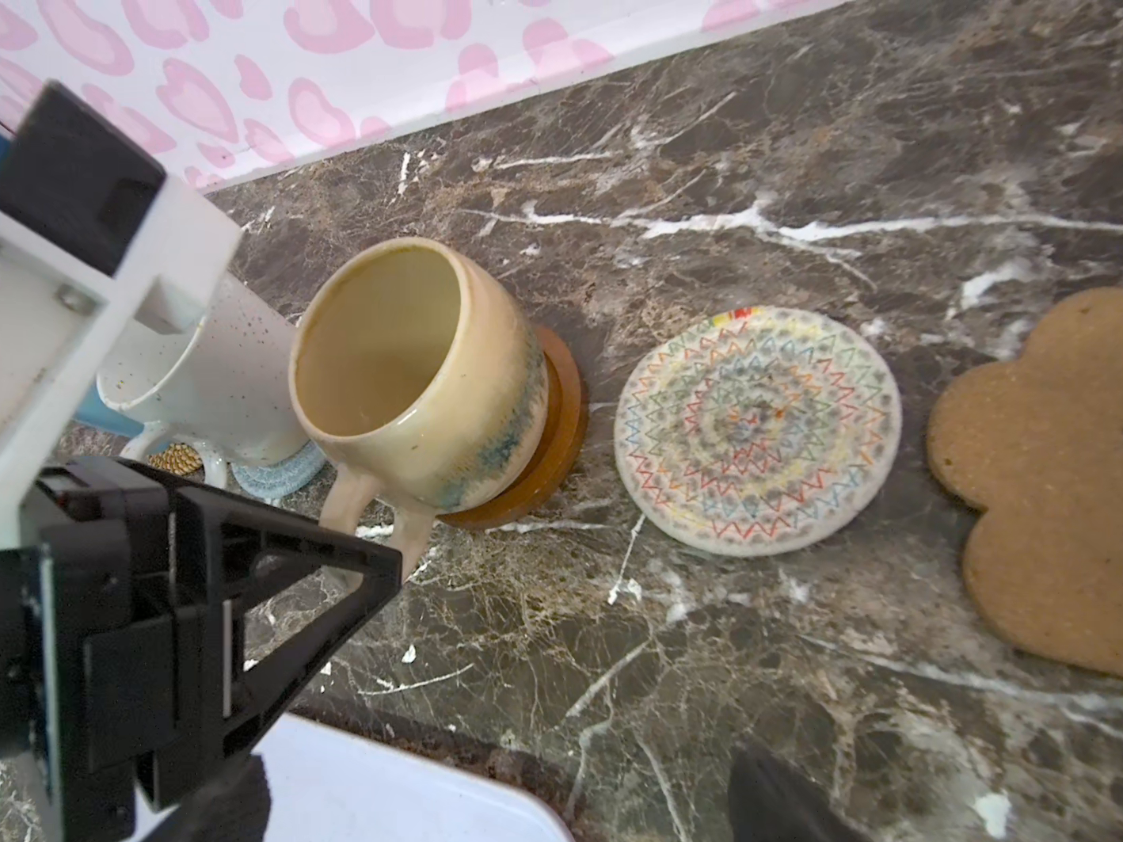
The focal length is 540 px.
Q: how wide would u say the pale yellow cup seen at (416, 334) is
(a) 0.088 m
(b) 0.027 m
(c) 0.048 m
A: a
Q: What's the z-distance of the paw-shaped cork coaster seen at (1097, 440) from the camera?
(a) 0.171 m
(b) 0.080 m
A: a
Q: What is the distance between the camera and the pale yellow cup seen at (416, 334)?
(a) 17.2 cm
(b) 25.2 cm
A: b
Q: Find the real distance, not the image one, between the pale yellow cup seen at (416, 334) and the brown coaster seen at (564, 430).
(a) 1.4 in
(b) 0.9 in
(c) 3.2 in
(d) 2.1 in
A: c
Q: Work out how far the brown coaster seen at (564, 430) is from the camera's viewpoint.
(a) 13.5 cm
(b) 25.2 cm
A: b
